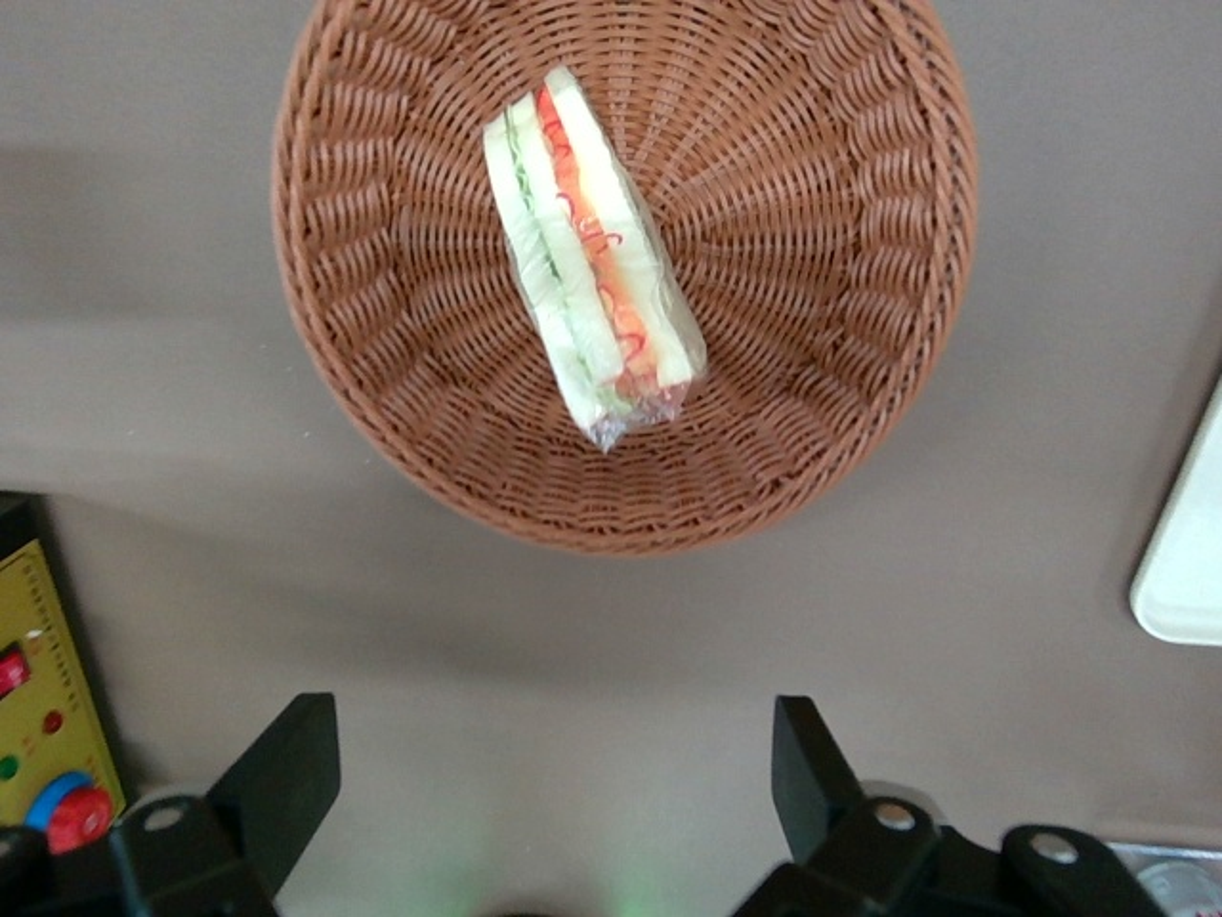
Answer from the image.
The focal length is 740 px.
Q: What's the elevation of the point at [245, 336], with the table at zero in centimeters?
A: 0.0 cm
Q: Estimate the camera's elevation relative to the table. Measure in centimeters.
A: 37.2 cm
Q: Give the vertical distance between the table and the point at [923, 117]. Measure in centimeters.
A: 5.0 cm
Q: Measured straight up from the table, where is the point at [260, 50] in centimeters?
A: 0.0 cm
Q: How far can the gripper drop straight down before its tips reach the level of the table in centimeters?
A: 24.8 cm
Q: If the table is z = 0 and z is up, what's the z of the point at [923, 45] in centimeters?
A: 5.4 cm
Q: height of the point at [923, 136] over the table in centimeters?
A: 4.8 cm
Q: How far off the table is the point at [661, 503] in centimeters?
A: 3.8 cm
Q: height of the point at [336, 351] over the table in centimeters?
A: 5.2 cm
